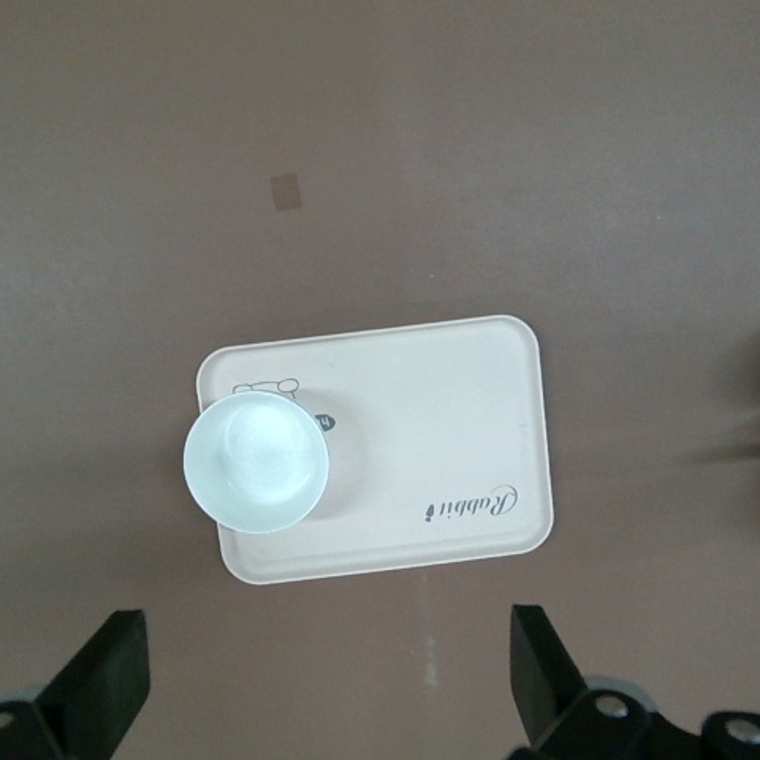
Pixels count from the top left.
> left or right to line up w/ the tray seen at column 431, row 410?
Right
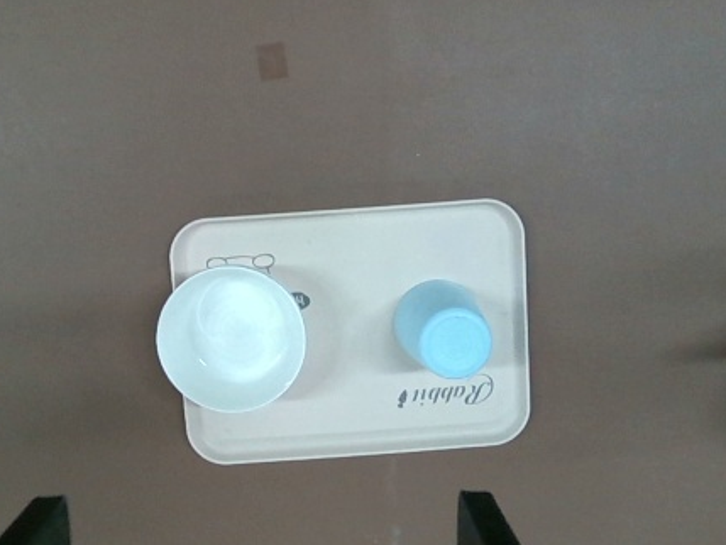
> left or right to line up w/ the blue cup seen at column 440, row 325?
Right
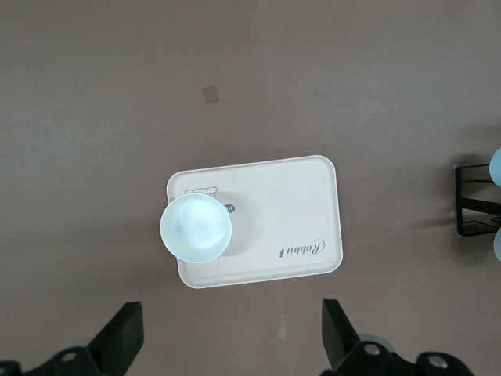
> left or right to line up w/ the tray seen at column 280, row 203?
Right
